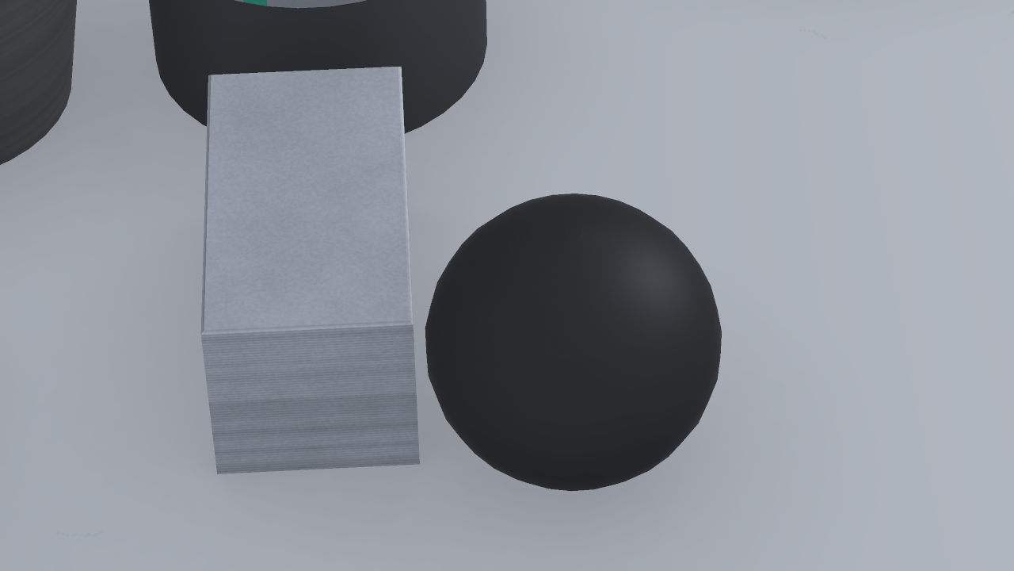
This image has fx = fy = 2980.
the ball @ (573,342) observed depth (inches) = 21.4
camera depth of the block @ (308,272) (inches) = 22.4
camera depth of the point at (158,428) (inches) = 23.4
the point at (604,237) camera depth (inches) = 21.7
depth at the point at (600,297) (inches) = 21.4
